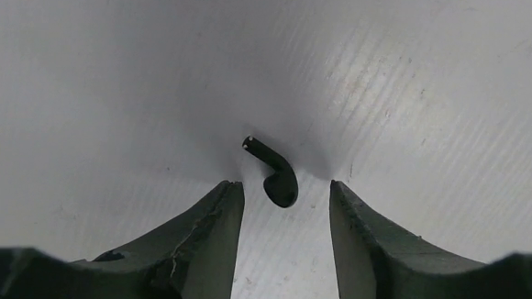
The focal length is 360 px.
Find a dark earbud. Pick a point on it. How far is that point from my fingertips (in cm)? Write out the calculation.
Where the fingertips would meet: pixel (284, 187), depth ≈ 14.9 cm
Dark earbud: pixel (280, 186), depth ≈ 14.8 cm
Forward = object depth - fingertip depth = 14.8 - 14.9 = -0.1 cm
Right of the fingertips ≈ -0.2 cm
Down from the fingertips ≈ 0.0 cm
Total distance = √(forward² + right² + down²) = √((-0.1)² + (-0.2)² + 0.0²) = 0.2 cm
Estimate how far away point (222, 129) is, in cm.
14.4
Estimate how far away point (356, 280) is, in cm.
8.7
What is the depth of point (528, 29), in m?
0.14
